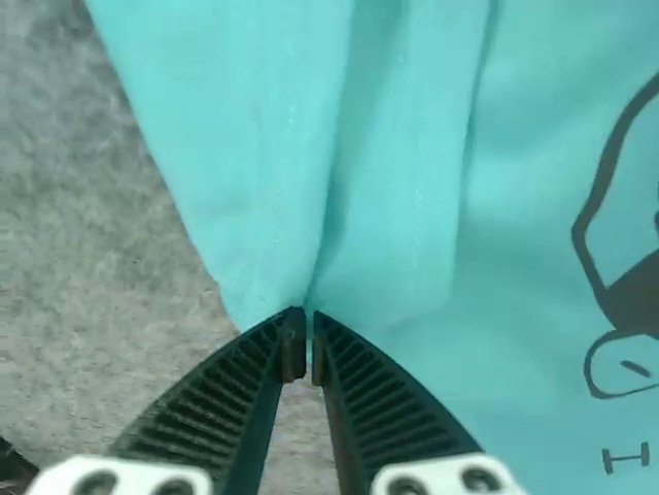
sensor-to-teal shirt at <432, 154> distance (millimetres): 111
sensor-to-spot at pixel <403, 470> distance (millimetres): 74
sensor-to-spot at pixel <306, 117> distance (millimetres): 110
sensor-to-spot at pixel <55, 375> distance (millimetres): 186
sensor-to-spot at pixel <561, 26> distance (millimetres): 95
sensor-to-spot at pixel <448, 43> distance (millimetres): 99
the spot at pixel <75, 230> camera depth (millimetres): 143
distance the teal shirt at <432, 154> to the spot at pixel <448, 43> (millimetres): 24
